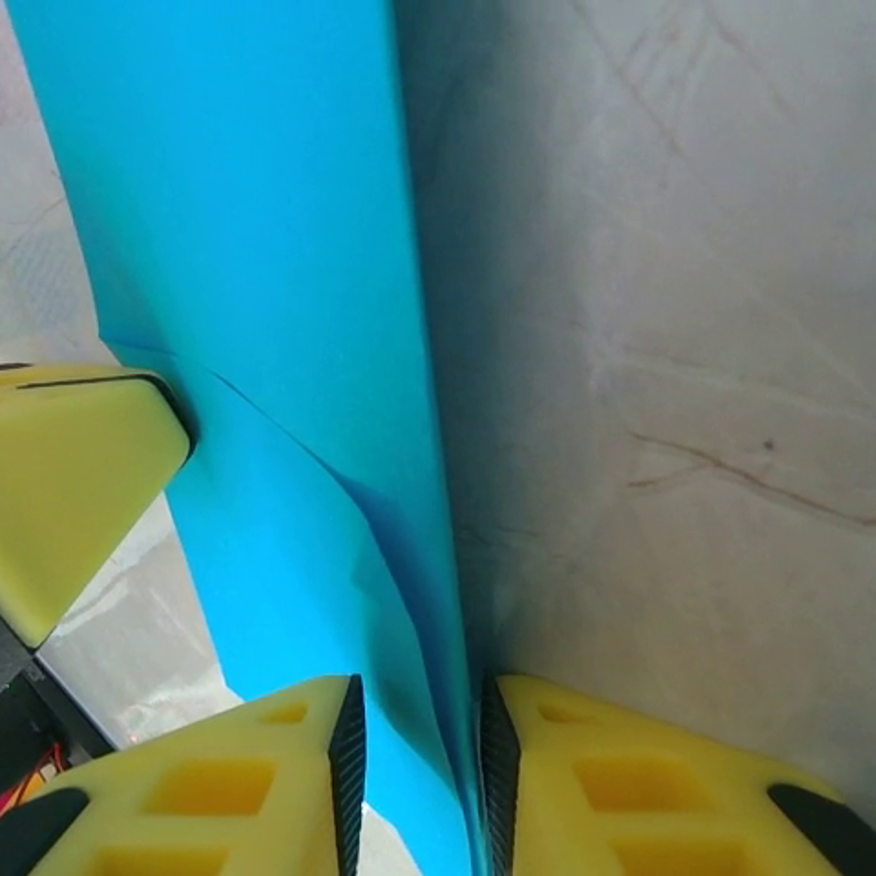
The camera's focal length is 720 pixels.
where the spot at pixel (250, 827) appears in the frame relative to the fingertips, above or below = below
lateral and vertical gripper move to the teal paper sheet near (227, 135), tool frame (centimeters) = 2 to the left and 7 up
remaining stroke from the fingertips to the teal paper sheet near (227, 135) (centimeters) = 2
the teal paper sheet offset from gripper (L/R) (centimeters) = 2 to the left
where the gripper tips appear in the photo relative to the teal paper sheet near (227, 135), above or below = below
